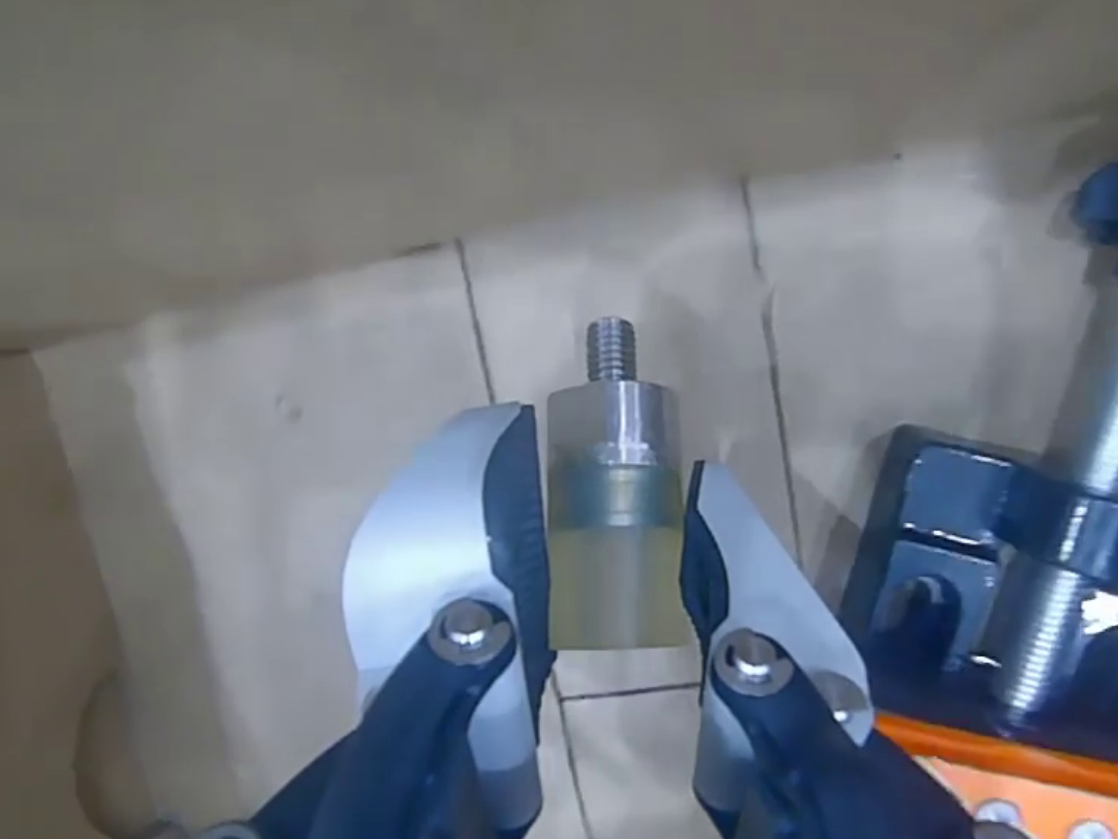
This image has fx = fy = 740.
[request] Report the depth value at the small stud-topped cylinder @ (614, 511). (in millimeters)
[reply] 120 millimeters
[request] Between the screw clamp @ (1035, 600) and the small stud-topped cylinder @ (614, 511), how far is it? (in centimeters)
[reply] 7.9 centimeters
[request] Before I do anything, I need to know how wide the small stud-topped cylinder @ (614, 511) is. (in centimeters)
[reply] 2.3 centimeters
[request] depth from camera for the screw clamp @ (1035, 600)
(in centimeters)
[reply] 13.1 centimeters
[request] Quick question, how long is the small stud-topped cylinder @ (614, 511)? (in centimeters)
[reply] 5.6 centimeters
